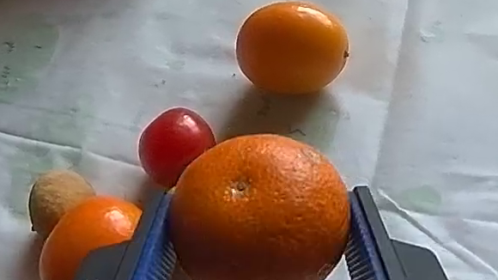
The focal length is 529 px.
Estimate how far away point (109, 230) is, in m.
0.149
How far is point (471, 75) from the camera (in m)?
0.206
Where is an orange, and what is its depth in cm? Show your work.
Pixel: (261, 219)
Opposite edges: (169, 221), (349, 221)
Span in the image = 349 - 169 = 180 px
Physical span ≈ 3.7 cm
Distance = focal length × physical span / span in the image = 529 × 3.7 / 180 = 10.9 cm
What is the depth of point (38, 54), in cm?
27.1
